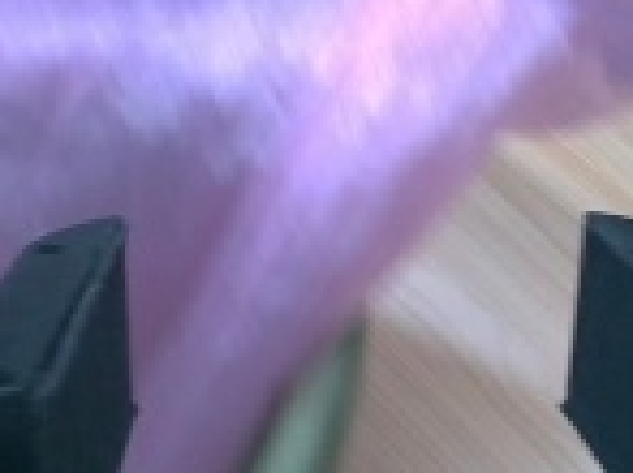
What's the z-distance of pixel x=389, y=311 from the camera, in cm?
38.8 centimetres
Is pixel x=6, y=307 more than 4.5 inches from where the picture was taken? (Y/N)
N
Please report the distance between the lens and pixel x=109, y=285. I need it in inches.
3.6 inches
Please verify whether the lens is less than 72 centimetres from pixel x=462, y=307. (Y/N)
Y
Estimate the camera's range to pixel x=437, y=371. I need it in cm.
37.0 centimetres
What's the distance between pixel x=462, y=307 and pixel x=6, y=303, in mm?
321 millimetres
